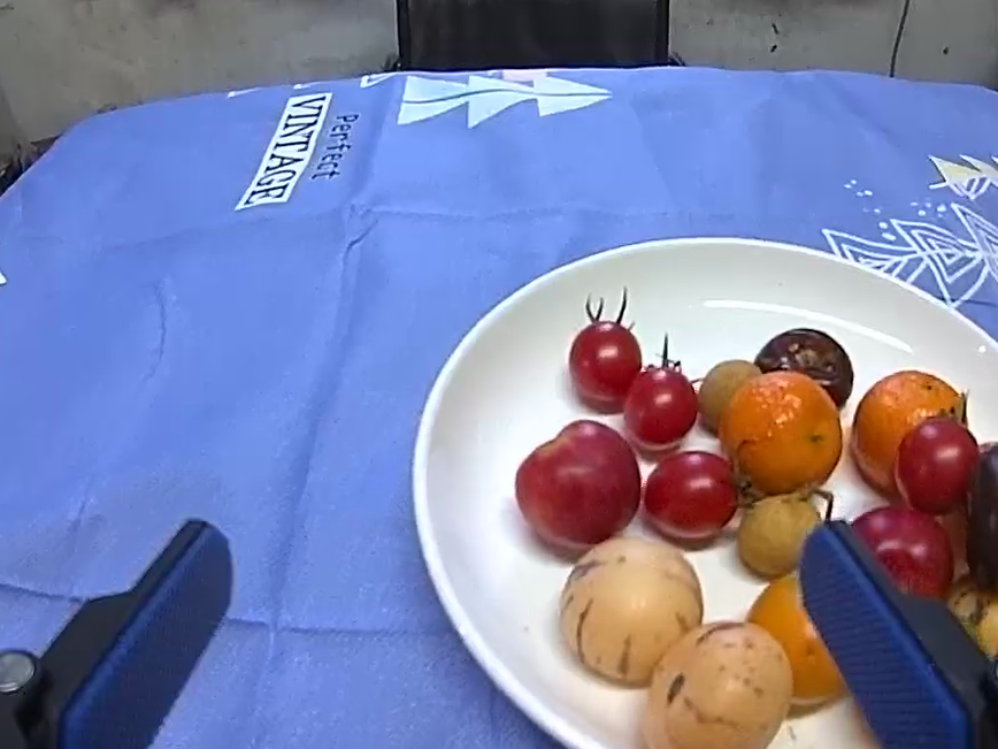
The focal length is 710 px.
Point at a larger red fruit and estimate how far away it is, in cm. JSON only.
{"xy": [580, 482], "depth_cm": 21.0}
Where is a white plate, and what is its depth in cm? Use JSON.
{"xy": [503, 394], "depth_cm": 26.9}
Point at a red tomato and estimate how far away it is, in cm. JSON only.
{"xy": [937, 456], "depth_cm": 19.0}
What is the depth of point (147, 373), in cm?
29.4
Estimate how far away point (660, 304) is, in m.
0.311
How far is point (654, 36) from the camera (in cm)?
104.7
